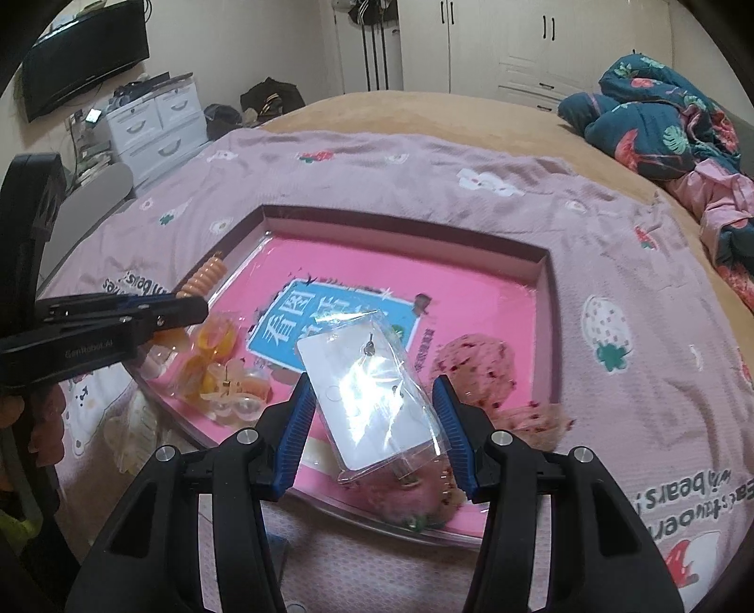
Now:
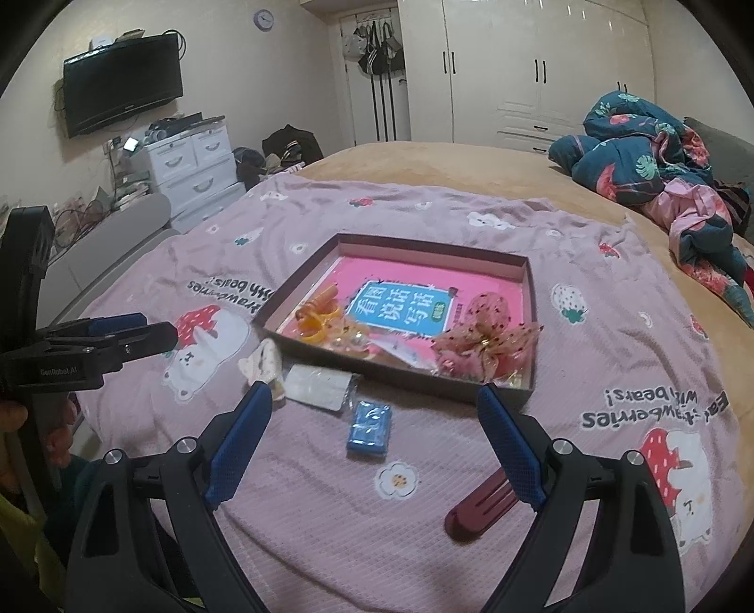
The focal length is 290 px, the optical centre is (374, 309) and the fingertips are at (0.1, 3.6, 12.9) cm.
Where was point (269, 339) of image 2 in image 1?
[139, 392]
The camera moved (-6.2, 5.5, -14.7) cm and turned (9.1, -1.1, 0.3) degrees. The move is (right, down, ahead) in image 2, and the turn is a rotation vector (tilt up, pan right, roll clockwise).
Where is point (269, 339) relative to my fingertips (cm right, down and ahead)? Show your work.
Same point in image 1: (139, 392)
Lens distortion: too large to triangulate
Depth ~ 29.9 cm
Right of the camera ~ -11.4 cm
Down from the camera ~ 3.2 cm
From the fingertips = (right, down, depth) - fingertips = (-11.4, 3.2, 29.9) - (0.1, 3.6, 12.9) = (-11.5, -0.4, 17.0) cm
Between the fingers? no
